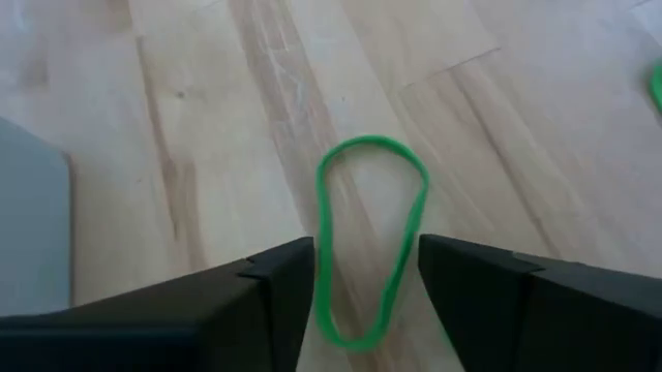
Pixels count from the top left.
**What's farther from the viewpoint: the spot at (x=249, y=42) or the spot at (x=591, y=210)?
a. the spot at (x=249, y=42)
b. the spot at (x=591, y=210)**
a

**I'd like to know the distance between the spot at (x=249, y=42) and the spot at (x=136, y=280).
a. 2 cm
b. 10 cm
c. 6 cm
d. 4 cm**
b

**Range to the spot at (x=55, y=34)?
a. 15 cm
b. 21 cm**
a

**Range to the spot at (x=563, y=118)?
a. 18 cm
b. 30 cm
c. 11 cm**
c

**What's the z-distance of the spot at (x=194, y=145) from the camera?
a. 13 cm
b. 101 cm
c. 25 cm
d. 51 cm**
a

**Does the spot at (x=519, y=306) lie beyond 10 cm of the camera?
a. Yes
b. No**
b

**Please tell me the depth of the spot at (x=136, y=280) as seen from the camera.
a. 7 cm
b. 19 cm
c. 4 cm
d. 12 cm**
d

